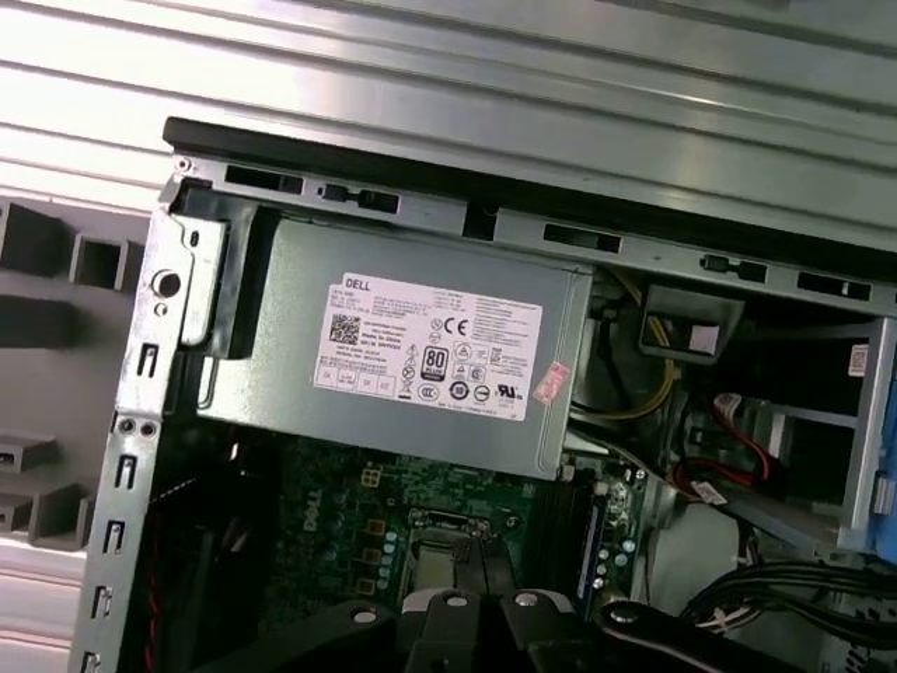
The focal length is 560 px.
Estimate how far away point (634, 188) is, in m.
0.361
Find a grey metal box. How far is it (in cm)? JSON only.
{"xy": [266, 391], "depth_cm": 20.0}
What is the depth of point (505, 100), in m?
0.360
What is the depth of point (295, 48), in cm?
35.7
